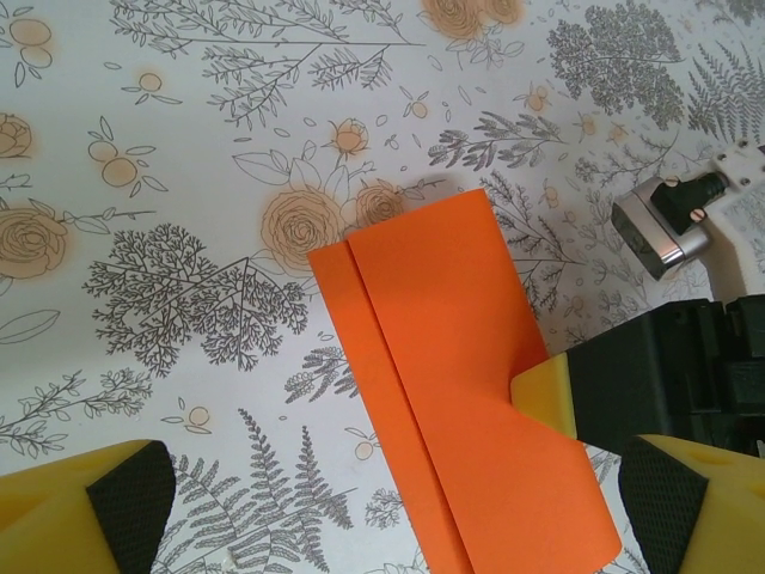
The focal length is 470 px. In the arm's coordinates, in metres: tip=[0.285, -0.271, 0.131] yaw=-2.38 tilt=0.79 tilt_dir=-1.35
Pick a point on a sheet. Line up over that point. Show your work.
Sheet: pixel (454, 347)
Spot straight below the gripper: (267, 422)
Gap right in the image ≈ 0.082 m
Gap up in the image ≈ 0.031 m
Image right, in the arm's axes = (cos(yaw), sin(yaw)) = (cos(-2.38), sin(-2.38)) = (-0.724, -0.690)
Image up, in the arm's axes = (-sin(yaw), cos(yaw)) = (0.690, -0.724)
Move = gap right · image right + gap up · image up = 0.082 · (-0.724, -0.690) + 0.031 · (0.690, -0.724) = (-0.038, -0.079) m
Target = tip + move = (0.285, -0.271) + (-0.038, -0.079) = (0.247, -0.350) m
Length of the move = √((-0.038)² + (-0.079)²) = 0.088 m
Already lined up (within 0.02 m)? 0.088 ≥ 0.02, so no
